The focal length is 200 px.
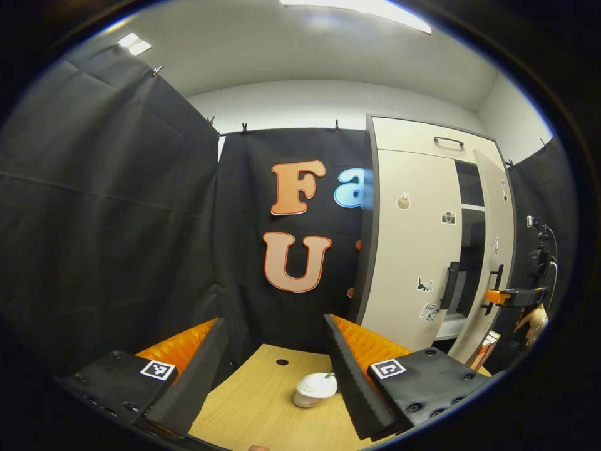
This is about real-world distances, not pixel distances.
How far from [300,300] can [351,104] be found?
1.914 metres

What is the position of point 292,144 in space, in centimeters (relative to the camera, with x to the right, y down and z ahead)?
(-3.3, -54.7, 110.3)

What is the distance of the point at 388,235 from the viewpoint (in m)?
0.485

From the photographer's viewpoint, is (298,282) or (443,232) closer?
(443,232)

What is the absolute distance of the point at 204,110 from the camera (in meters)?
1.779

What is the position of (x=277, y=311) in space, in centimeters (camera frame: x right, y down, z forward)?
(-11.5, 53.1, 99.1)

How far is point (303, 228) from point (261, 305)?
53.5 centimetres

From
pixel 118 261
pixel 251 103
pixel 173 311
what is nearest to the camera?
pixel 118 261

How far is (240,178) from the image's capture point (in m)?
1.099

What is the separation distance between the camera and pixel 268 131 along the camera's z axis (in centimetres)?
113.4

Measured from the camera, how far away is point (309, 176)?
3.426ft

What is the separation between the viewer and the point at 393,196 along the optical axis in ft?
1.626

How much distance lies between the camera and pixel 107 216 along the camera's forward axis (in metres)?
0.383

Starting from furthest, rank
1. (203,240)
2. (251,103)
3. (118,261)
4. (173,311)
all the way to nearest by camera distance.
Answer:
(251,103) > (203,240) > (173,311) > (118,261)

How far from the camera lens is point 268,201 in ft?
3.521

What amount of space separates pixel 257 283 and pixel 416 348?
2.822 feet

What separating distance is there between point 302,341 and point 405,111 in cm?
229.8

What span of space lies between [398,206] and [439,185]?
0.156 meters

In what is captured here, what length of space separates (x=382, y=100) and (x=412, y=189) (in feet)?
5.758

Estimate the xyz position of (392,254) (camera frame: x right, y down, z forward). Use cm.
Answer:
(24.1, 8.1, 47.6)

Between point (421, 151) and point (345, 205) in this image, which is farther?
point (345, 205)

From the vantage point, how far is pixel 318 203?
3.343ft

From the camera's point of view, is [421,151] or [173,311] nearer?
[421,151]
